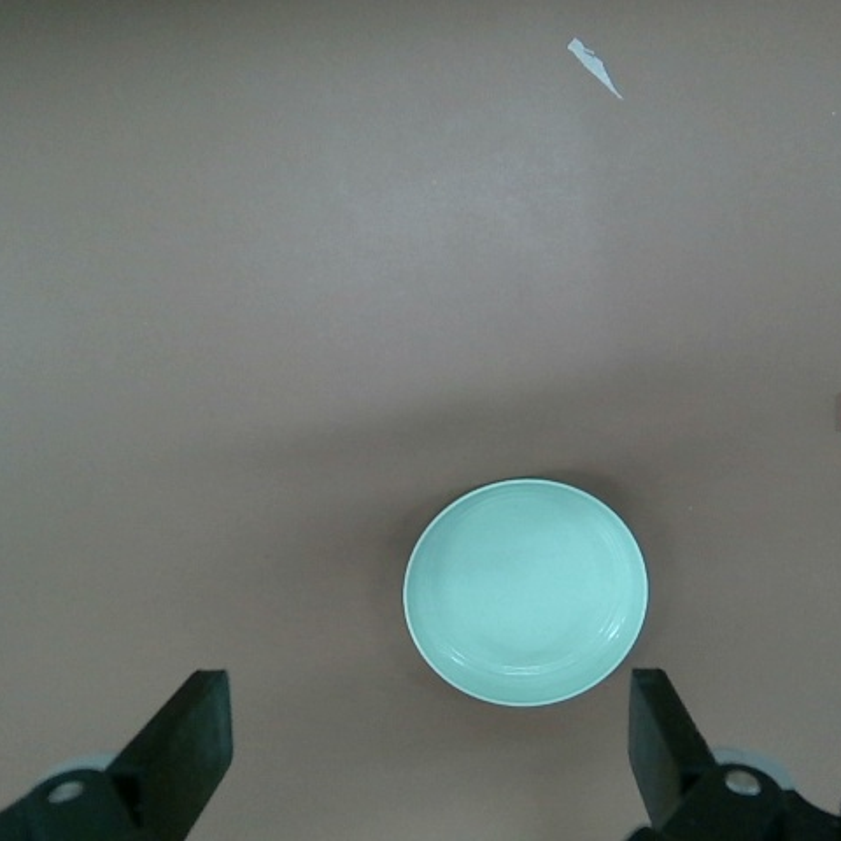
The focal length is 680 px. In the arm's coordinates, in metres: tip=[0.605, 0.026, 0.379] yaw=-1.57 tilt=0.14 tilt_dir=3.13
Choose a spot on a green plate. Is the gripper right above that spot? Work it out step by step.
Green plate: at (526, 586)
Spot straight below the gripper: (461, 398)
Gap right in the image ~ 0.050 m
Gap up in the image ~ -0.159 m
Image right, in the arm's axes = (cos(yaw), sin(yaw)) = (cos(-1.57), sin(-1.57)) = (0.001, -1.000)
Image up, in the arm's axes = (-sin(yaw), cos(yaw)) = (1.000, 0.001)
Move = gap right * image right + gap up * image up = 0.050 * (0.001, -1.000) + (-0.159) * (1.000, 0.001) = (-0.159, -0.050) m
New position = tip + move = (0.605, 0.026) + (-0.159, -0.050) = (0.446, -0.024) m
Length of the move = sqrt((-0.159)**2 + (-0.050)**2) = 0.167 m
Lined up (within 0.02 m)? 0.167 >= 0.02, so no
